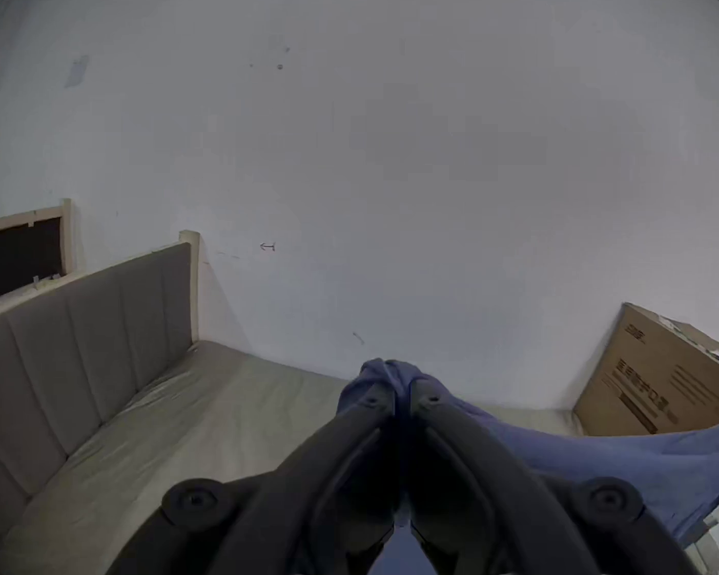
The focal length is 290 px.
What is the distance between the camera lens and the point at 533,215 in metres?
0.728

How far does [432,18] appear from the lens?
1.897 ft

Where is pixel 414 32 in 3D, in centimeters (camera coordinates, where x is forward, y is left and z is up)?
(60.4, -13.0, 72.3)

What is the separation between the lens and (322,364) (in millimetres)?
970

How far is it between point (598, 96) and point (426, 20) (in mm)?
593

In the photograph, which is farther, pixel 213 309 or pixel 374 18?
pixel 213 309

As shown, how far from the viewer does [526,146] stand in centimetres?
66.7

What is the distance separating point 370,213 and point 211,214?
0.516 meters

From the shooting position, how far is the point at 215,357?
0.915 meters

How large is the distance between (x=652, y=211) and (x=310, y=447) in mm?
1214

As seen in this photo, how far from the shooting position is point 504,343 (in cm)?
86.8

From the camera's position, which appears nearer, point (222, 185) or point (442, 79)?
point (442, 79)

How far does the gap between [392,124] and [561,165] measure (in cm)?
51.8

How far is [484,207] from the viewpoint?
74.5 centimetres

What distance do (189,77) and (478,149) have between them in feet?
3.234

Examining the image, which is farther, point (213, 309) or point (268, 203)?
point (213, 309)

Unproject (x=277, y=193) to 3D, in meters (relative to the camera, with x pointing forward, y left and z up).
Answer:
(0.810, 0.246, 0.271)

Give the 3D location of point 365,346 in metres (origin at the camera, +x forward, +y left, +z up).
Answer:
(0.928, -0.017, -0.191)

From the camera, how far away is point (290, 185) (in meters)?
0.798

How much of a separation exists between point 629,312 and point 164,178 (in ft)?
5.670

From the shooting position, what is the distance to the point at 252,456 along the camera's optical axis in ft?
1.950
